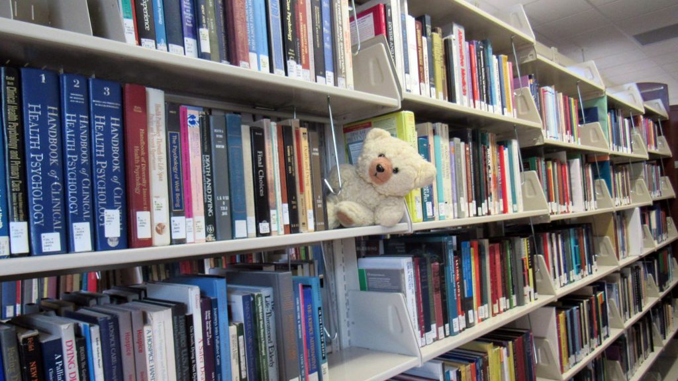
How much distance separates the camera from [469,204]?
1.53 metres

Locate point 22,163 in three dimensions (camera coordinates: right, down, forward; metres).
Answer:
(-0.45, -0.04, 0.64)

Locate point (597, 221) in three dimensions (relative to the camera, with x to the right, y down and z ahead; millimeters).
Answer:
(1642, 196, 2836)

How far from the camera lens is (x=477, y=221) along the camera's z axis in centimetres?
150

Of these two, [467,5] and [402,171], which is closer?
[402,171]

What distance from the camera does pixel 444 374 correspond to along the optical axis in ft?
4.49

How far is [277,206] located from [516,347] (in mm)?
1208

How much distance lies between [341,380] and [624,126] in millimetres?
3063

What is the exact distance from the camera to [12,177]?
630 millimetres

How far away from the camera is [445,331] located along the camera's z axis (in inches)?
54.7

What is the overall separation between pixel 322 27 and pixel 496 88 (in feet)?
3.06

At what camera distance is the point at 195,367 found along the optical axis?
0.81 m

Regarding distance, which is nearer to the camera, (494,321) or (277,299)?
(277,299)

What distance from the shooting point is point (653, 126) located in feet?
12.7

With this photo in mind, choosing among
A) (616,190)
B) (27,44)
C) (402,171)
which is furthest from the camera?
(616,190)

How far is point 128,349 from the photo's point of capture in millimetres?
739

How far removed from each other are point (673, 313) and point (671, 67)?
9.62 feet

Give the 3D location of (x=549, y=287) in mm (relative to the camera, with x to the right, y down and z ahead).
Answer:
(899, 415, 1910)

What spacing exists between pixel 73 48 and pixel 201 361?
22.5 inches

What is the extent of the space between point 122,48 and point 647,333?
157 inches

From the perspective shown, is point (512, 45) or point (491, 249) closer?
point (491, 249)

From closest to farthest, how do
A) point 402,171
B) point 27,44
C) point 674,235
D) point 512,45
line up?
point 27,44, point 402,171, point 512,45, point 674,235

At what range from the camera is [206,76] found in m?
0.89
